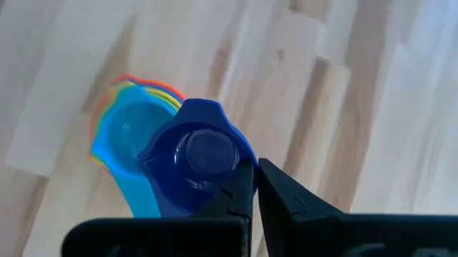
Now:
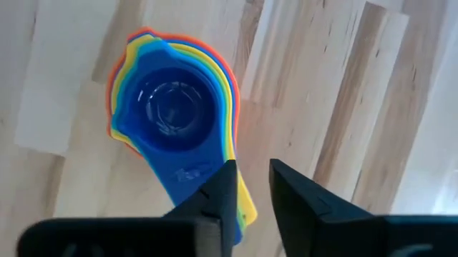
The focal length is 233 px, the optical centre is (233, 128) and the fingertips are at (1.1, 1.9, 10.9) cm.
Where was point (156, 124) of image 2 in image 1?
[127, 149]
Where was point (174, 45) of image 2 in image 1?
[147, 89]
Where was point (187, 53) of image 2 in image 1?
[156, 95]
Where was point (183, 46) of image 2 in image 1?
[155, 89]
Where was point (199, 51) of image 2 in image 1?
[165, 93]
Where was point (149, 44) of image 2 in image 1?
[127, 89]
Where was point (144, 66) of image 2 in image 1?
[122, 103]
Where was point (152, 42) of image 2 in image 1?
[130, 88]
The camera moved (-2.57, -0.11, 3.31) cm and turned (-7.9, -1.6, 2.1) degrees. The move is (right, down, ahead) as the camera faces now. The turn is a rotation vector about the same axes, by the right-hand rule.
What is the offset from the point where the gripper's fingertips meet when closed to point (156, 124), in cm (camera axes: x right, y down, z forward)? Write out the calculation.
Match in image 1: (127, 149)
Lens distortion: small
With the camera's turn undone = (127, 149) rotated by (7.9, 1.6, -2.1) degrees = (135, 120)
Parallax in x = 135 − 156 = -21 px
Pixels from centre = 135 − 233 = -98 px
Depth = (focal length × move right − pixels from centre × move ahead) / parallax = (233 × (-2.57) − (-98) × 3.31) / (-21) = (-598.81 − (-324.38)) / (-21) = -274.43 / (-21) = 13.1 cm
Right of the camera = (x − centre x) × depth / focal length = (156 − 233) × 13.1 / 233 = -4.3 cm
Down from the camera = (y − centre y) × depth / focal length = (124 − 128) × 13.1 / 233 = -0.2 cm
Offset = (right, down, depth) − fingertips = (-4.3, -0.2, 13.1) − (1.1, 1.9, 10.9) = (-5.4, -2.1, 2.2) cm
Between the fingers? no
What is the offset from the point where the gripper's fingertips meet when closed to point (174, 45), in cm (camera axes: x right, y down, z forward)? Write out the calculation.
Match in image 1: (147, 89)
Lens distortion: small
With the camera's turn undone = (147, 89) rotated by (7.9, 1.6, -2.1) degrees = (150, 59)
Parallax in x = 150 − 174 = -24 px
Pixels from centre = 150 − 233 = -83 px
Depth = (focal length × move right − pixels from centre × move ahead) / parallax = (233 × (-2.57) − (-83) × 3.31) / (-24) = (-598.81 − (-274.73)) / (-24) = -324.08 / (-24) = 13.5 cm
Right of the camera = (x − centre x) × depth / focal length = (174 − 233) × 13.5 / 233 = -3.4 cm
Down from the camera = (y − centre y) × depth / focal length = (45 − 128) × 13.5 / 233 = -4.8 cm
Offset = (right, down, depth) − fingertips = (-3.4, -4.8, 13.5) − (1.1, 1.9, 10.9) = (-4.5, -6.7, 2.6) cm
Between the fingers? no
